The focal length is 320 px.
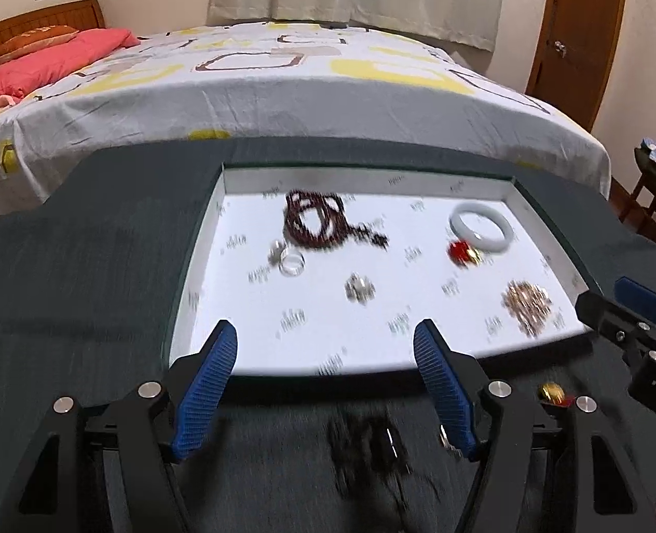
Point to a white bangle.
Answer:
[482,230]

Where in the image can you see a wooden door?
(581, 14)

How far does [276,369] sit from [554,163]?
620 mm

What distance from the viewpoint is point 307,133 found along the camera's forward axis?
46.3 cm

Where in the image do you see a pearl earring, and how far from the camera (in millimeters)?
(360, 287), 234 millimeters

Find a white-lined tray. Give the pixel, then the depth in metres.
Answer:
(552, 243), 0.264 metres

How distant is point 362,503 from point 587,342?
0.744ft

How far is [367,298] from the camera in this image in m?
0.229

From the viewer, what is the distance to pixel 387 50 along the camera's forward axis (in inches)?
30.90

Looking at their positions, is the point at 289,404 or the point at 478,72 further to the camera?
the point at 478,72

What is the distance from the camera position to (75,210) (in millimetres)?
270

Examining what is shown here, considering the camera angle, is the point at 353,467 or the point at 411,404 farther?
the point at 411,404

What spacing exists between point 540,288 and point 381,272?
0.501 ft

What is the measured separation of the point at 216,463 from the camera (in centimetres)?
14.2

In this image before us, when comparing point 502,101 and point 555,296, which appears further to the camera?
point 502,101

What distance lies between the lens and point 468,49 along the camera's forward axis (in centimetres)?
146.1

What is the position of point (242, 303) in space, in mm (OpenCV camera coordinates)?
(-60, 26, 218)

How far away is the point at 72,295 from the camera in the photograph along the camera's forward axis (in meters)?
0.199

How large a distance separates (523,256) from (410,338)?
0.530 ft

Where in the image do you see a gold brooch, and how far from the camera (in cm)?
(526, 305), 22.3 cm

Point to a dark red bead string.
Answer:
[318, 222]

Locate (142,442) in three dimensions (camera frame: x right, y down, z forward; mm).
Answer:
(-41, 40, 55)

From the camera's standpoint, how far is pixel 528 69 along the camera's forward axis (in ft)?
5.004
